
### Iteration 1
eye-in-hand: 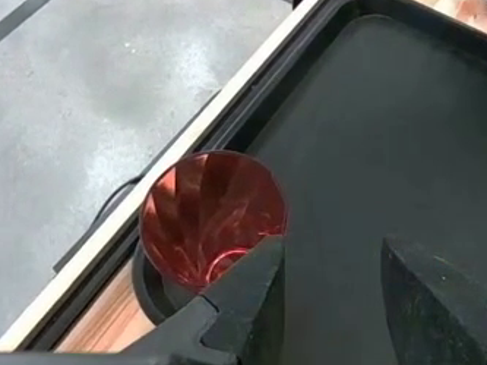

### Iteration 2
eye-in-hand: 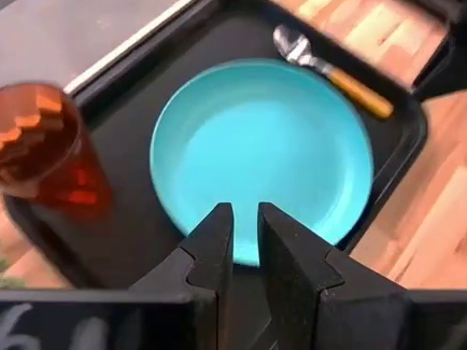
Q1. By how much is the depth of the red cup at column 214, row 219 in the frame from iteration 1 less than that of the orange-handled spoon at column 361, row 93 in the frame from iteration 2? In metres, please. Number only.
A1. 0.125


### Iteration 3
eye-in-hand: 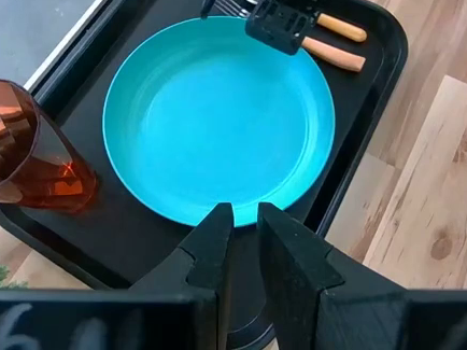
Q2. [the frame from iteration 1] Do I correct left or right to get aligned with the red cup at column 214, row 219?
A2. left


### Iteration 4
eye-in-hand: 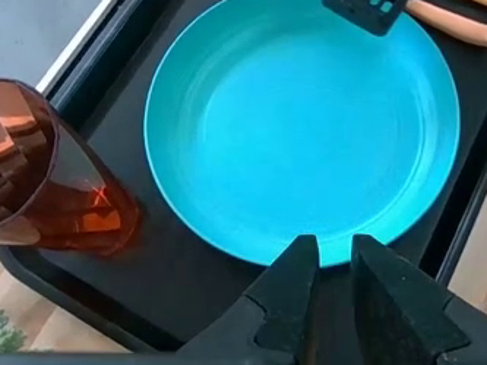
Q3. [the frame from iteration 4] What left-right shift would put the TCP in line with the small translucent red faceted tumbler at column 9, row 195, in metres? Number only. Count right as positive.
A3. -0.199

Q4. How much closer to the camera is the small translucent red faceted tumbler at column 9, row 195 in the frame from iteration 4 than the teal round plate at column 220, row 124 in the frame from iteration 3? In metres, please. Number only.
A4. 0.102

